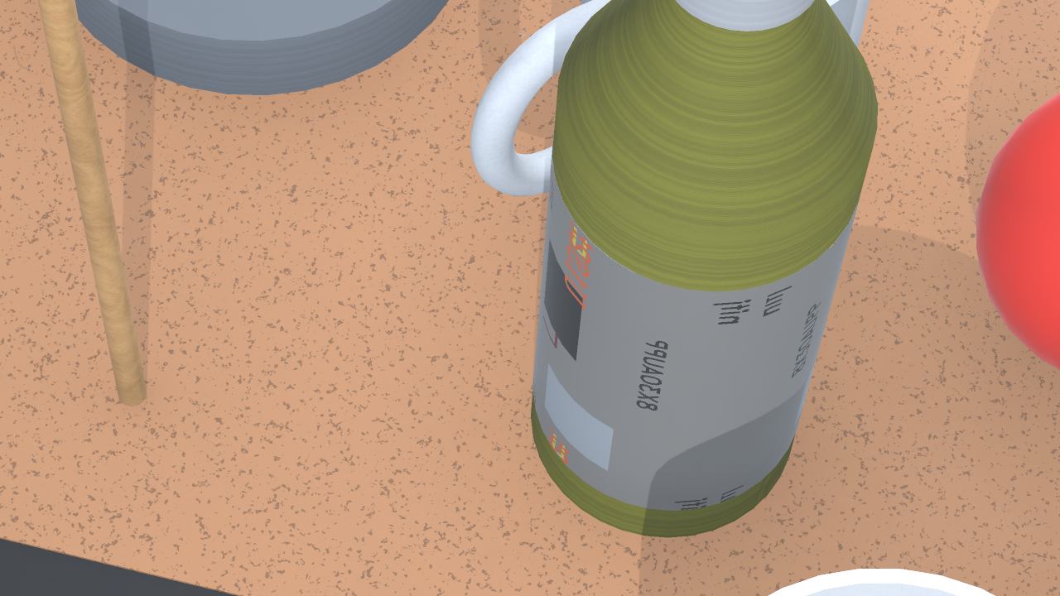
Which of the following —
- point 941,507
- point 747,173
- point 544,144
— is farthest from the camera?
point 544,144

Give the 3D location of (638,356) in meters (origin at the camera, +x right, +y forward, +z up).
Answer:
(0.022, 0.564, -0.012)

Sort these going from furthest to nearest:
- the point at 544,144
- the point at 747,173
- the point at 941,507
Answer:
the point at 544,144
the point at 941,507
the point at 747,173

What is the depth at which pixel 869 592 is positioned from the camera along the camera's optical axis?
0.530 m

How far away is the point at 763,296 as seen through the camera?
541 mm

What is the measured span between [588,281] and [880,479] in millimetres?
125

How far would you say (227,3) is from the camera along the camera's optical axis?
0.676 metres

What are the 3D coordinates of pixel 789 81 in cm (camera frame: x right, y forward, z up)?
(4.7, 50.2, 3.9)

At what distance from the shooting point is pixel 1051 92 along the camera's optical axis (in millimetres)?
701

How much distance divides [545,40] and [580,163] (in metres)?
0.087

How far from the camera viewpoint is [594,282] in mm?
552

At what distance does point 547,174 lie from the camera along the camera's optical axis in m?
0.651

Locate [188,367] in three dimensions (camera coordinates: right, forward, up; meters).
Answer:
(-0.081, 0.654, -0.017)

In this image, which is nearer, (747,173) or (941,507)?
(747,173)

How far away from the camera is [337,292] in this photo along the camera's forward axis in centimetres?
66.5

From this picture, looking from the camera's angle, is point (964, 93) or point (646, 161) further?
point (964, 93)

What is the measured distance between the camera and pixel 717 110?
0.503 meters

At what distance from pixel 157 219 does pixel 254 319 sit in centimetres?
3.7

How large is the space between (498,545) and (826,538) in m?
0.076

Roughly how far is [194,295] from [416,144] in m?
0.069

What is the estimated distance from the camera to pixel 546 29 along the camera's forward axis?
23.92 inches

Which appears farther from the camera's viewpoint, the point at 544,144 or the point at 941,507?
the point at 544,144

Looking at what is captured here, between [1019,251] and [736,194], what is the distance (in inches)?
5.14
